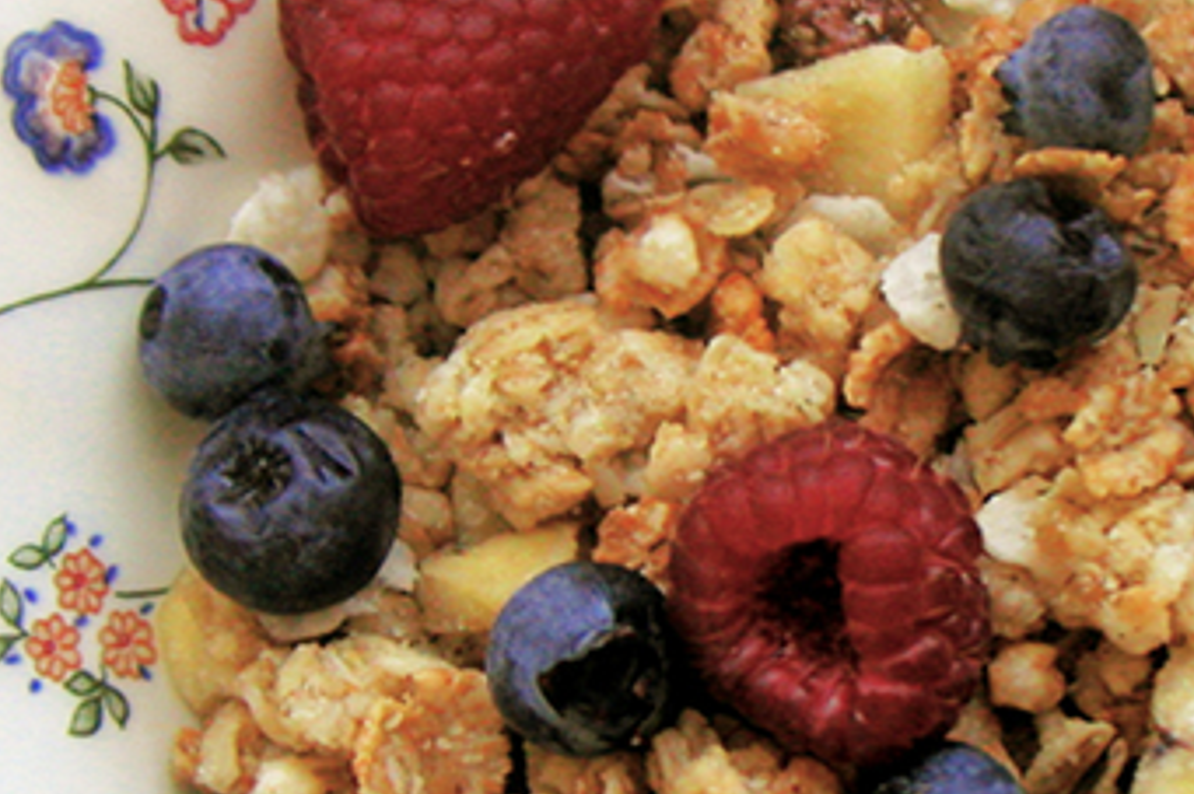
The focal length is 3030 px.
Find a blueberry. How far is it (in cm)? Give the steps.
Position in the image: (288, 505)
Edge pixels: (229, 596), (348, 414)
Size in the image = sqrt((348 - 229)^2 + (596 - 414)^2) = 217 px
True size ≈ 1.4 cm
Depth = focal length * true size / size in the image = 3030 * 1.4 / 217 = 19.5 cm
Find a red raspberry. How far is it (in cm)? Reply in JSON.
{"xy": [460, 47], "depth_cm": 19.3}
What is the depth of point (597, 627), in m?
0.182
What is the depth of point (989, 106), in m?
0.195
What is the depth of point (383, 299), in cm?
21.0
